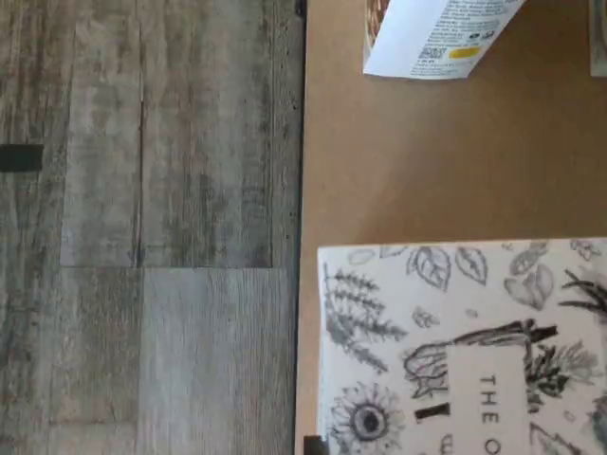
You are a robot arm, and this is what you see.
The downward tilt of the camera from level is 82°.
